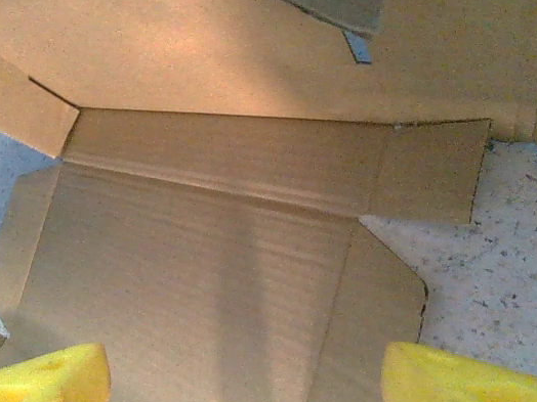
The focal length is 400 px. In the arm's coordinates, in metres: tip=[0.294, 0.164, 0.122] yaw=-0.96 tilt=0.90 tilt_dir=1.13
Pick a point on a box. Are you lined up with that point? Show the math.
Box: pixel (194, 240)
Going straight down, the gripper lands at: (372, 347)
Offset right in the image ≈ -0.105 m
Offset up in the image ≈ 0.064 m
Image right, in the arm's axes = (cos(yaw), sin(yaw)) = (cos(-0.96), sin(-0.96)) = (0.574, -0.819)
Image up, in the arm's axes = (-sin(yaw), cos(yaw)) = (0.819, 0.574)
Move = offset right × image right + offset up × image up = -0.105 × (0.574, -0.819) + 0.064 × (0.819, 0.574) = (-0.008, 0.123) m
Target = tip + move = (0.294, 0.164) + (-0.008, 0.123) = (0.286, 0.287) m
Distance to move = √((-0.008)² + 0.123²) = 0.123 m
Lined up (within 0.02 m)? 0.123 ≥ 0.02, so no
